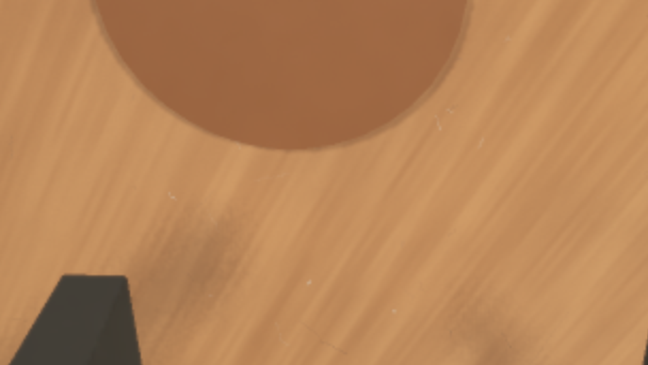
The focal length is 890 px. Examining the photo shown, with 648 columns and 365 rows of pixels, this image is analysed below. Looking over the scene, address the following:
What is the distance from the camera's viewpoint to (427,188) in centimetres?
24.7

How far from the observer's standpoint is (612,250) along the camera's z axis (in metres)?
0.253

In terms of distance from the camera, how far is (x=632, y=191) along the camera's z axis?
0.242 metres

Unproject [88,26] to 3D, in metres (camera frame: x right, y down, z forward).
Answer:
(-0.060, -0.040, 0.229)

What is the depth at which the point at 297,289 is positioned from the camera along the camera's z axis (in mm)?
270

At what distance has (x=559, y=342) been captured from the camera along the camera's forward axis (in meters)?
0.274

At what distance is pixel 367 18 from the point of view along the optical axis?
0.711 ft

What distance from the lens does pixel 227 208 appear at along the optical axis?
25.6cm

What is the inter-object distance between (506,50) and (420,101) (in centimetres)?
2.6

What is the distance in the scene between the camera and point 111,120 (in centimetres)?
24.3

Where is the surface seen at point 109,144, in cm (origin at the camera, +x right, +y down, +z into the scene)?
(-5.9, -1.1, 24.8)

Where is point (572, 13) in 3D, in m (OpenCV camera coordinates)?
(0.062, -0.042, 0.216)

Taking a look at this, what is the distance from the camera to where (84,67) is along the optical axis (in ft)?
0.772
